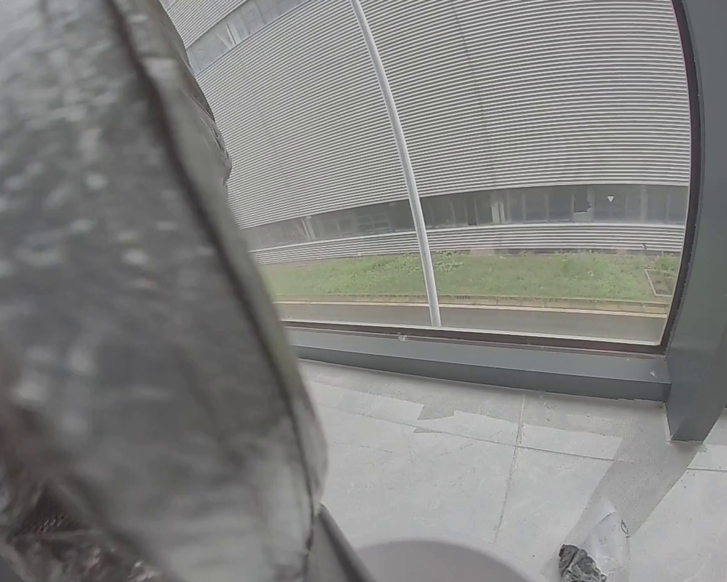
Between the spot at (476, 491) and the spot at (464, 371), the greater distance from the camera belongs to the spot at (464, 371).
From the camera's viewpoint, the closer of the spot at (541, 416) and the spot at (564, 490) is the spot at (564, 490).
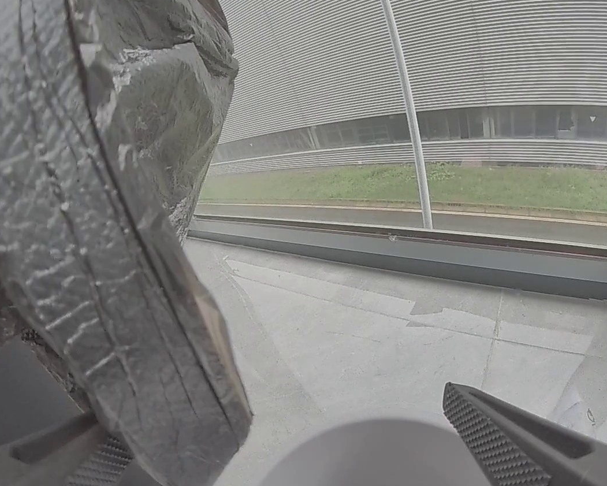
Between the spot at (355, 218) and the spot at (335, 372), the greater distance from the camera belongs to the spot at (355, 218).
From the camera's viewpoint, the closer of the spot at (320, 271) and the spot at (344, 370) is the spot at (344, 370).
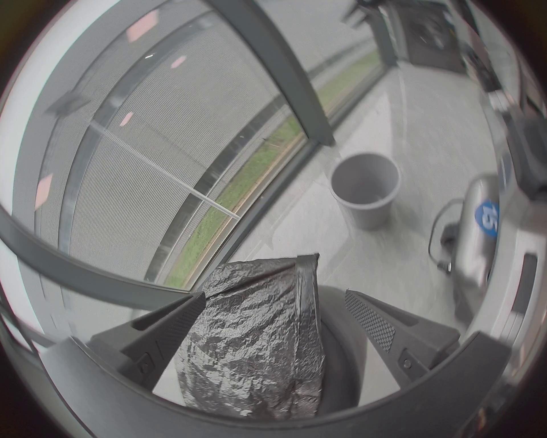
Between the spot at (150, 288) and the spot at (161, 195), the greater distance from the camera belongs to the spot at (150, 288).
